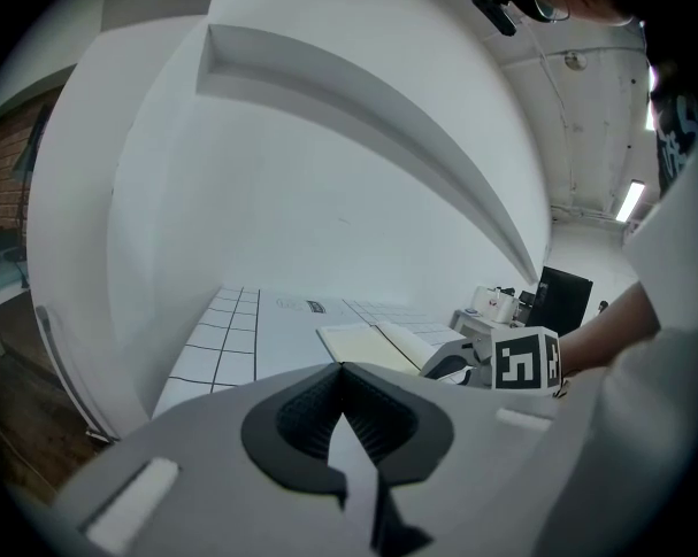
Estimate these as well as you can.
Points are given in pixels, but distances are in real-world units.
How much is the distance from pixel (312, 311) to pixel (358, 178)? Answer: 46.5 cm
Which one is less deep in the scene, pixel (481, 284) or pixel (470, 211)? Answer: Pixel (470, 211)
How far away from the viewer does the notebook sit? Write "missing" for anything that's not in the picture. Answer: 38.2 cm
